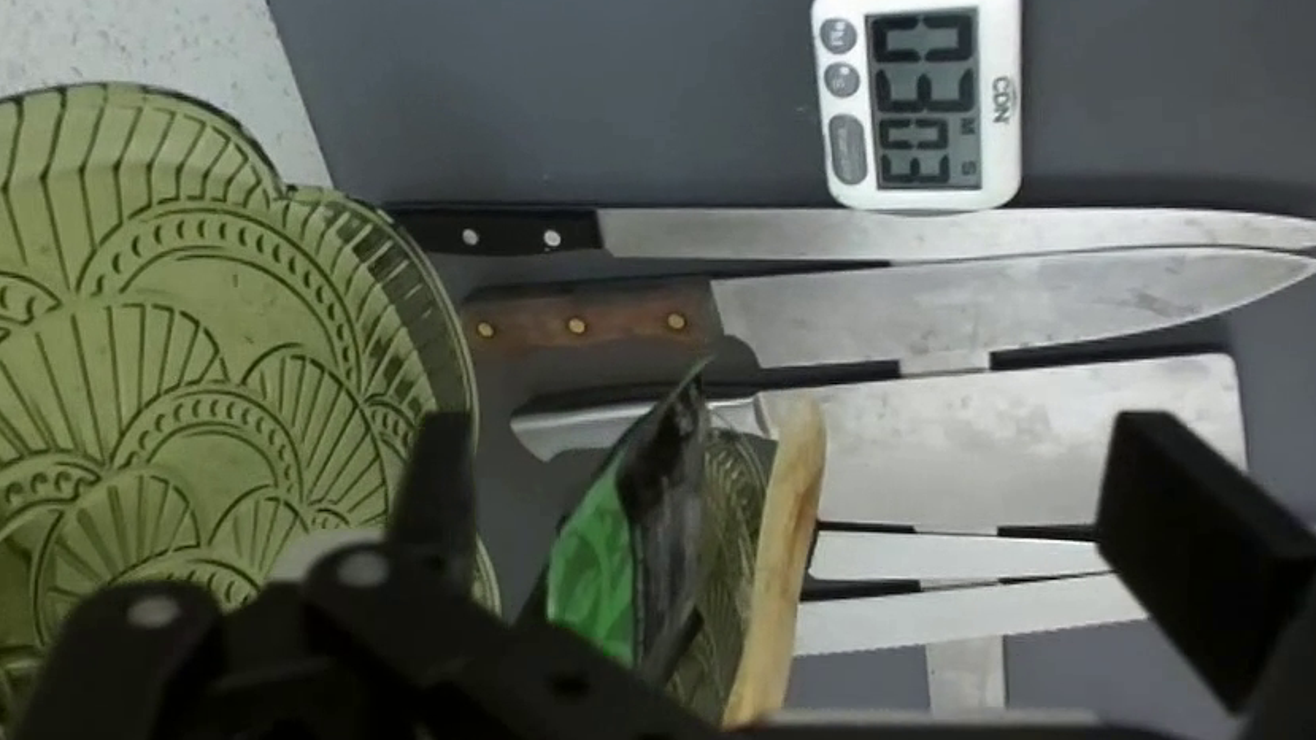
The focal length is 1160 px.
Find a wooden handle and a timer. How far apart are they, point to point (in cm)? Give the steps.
Wooden handle: pixel (654, 310), depth ≈ 46.8 cm
Timer: pixel (915, 21), depth ≈ 35.8 cm
Offset in the image plane ≈ 11.3 cm
Depth offset = 46.8 − 35.8 = 11.0 cm
Distance = √(offset in the image plane² + depth offset²) = √(11.3² + 11.0²) = 15.8 cm
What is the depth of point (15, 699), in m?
0.24
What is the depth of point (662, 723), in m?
0.09
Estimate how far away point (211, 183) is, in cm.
28.5
